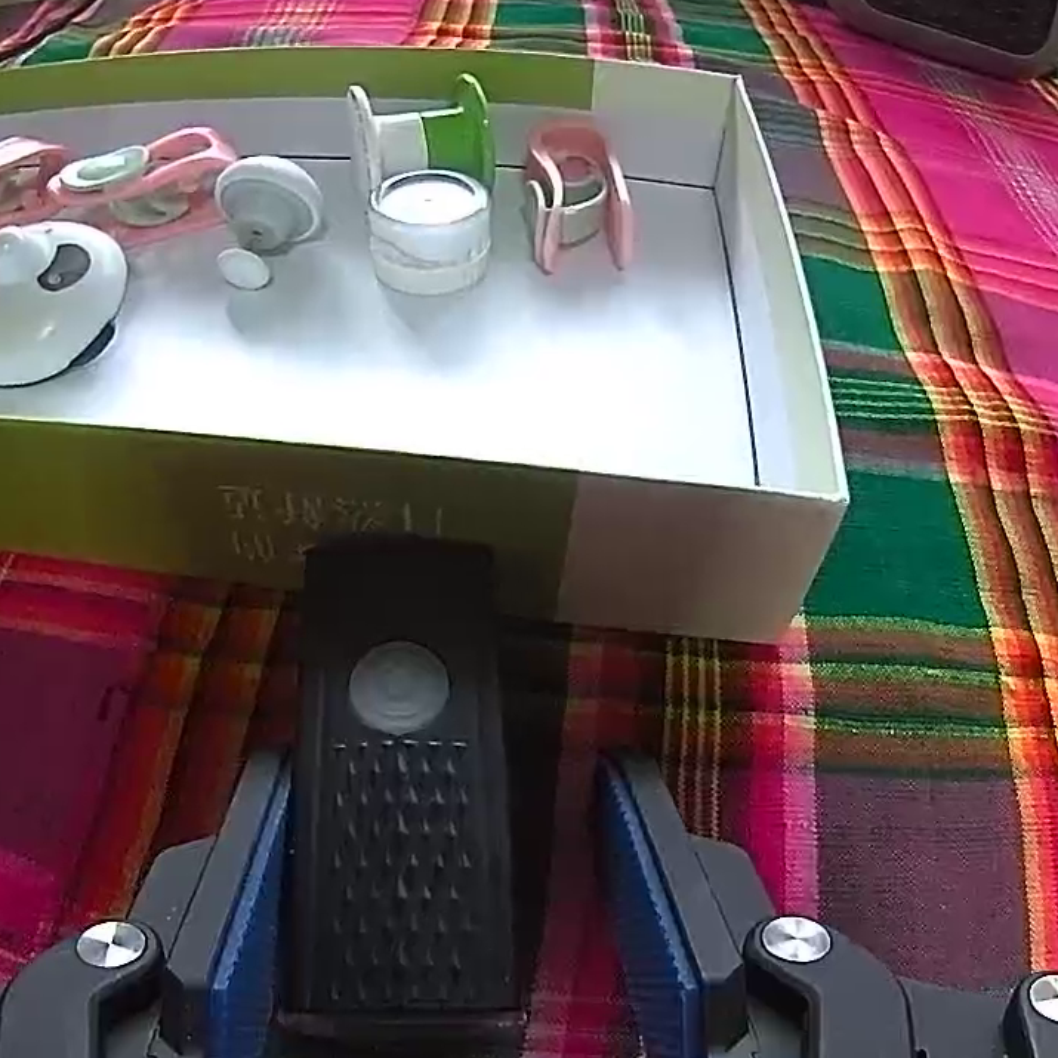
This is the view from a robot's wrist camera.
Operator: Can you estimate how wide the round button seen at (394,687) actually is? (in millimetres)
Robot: 13
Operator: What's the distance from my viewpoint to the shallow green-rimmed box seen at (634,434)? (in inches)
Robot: 6.7
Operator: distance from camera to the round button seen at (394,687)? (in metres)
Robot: 0.117
